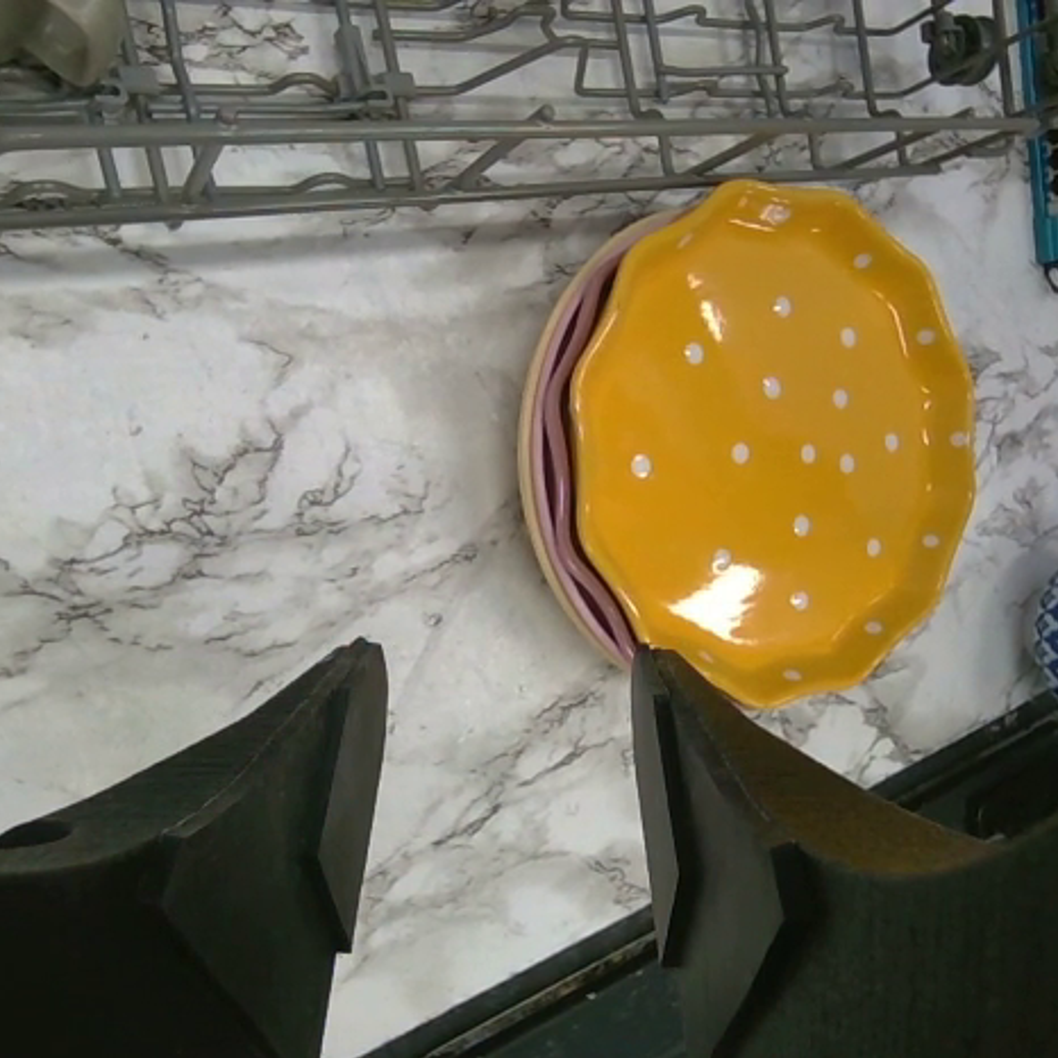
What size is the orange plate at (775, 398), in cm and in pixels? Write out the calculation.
Real span ≈ 19.3 cm
Edges: (765, 184), (780, 703)
Span in the image = sqrt((780 - 765)^2 + (703 - 184)^2) = 519 px
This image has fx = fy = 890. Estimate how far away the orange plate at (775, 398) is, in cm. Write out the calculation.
Distance from the camera = focal length * real span / span in the image = 890 * 19.3 / 519 = 33.1 cm
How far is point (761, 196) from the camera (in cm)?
32.3
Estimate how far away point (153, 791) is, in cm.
8.5
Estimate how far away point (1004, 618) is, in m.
0.52
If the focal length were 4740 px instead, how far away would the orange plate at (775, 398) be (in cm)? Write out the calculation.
Distance from the camera = focal length * real span / span in the image = 4740 * 19.3 / 519 = 176.3 cm
